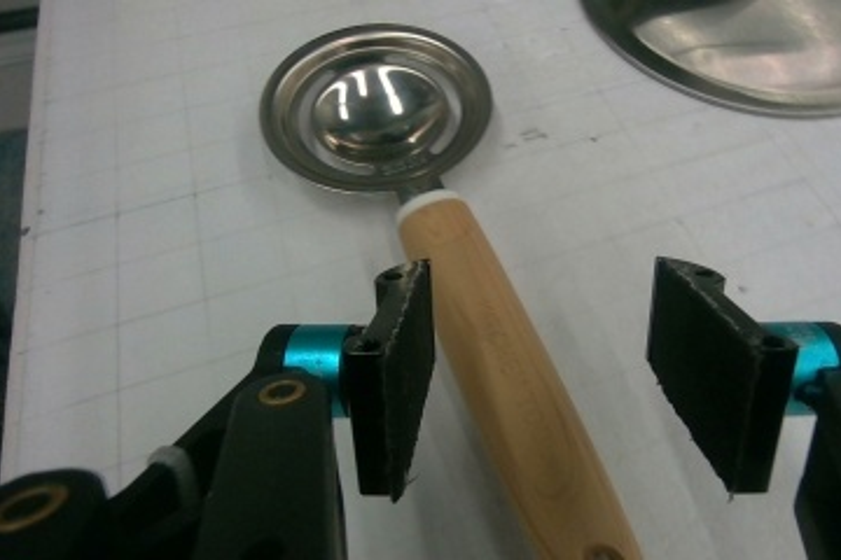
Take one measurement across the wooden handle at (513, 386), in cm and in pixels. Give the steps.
Physical size ≈ 2.1 cm
Opposite edges: (469, 408), (551, 368)
Size in the image = √((551 - 469)² + (408 - 368)²) = 91 px
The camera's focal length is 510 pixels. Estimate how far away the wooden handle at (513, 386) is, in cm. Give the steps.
Depth = focal length · physical size / size in the image = 510 · 2.1 / 91 = 11.8 cm
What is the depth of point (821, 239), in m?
0.156
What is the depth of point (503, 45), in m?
0.197
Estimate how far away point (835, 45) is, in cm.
19.1
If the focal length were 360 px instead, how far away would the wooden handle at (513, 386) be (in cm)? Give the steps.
Depth = focal length · physical size / size in the image = 360 · 2.1 / 91 = 8.3 cm
